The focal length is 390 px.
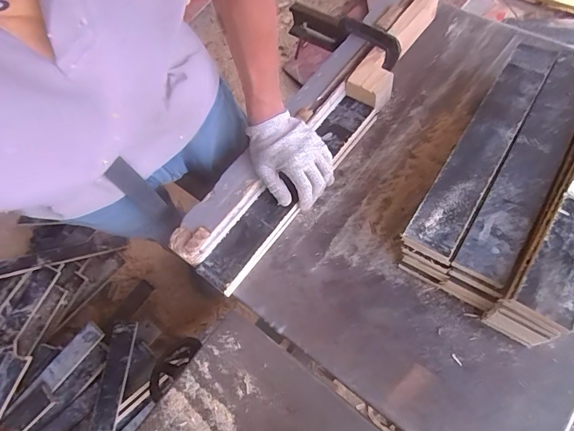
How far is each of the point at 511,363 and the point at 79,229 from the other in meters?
1.565

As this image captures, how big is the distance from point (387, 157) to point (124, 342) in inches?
36.62

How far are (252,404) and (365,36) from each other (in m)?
0.638

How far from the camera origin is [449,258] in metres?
0.498

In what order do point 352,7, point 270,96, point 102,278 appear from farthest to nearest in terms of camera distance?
point 352,7
point 102,278
point 270,96

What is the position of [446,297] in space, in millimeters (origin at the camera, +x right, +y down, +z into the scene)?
(231, 118, 567)

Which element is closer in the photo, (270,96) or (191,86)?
(191,86)

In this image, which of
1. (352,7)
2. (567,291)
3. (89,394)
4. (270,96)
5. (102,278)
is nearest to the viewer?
(567,291)

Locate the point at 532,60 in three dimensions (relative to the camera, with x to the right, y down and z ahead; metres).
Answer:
(0.384, -0.243, 0.616)

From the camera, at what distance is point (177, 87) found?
0.500m

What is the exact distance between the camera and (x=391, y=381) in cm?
52.5

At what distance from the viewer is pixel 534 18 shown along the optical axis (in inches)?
66.31

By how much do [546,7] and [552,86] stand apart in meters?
1.489

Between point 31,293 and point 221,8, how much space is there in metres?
1.345

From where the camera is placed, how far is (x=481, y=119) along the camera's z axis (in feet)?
1.923

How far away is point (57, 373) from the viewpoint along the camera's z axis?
3.828 ft

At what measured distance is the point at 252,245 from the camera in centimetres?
61.2

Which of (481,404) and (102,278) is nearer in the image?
(481,404)

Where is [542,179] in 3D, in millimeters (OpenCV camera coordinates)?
(346, -48, 531)

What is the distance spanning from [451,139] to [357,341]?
0.380 m

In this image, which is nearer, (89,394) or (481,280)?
(481,280)

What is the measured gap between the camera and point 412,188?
0.649 m

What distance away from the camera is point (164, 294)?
1.441m
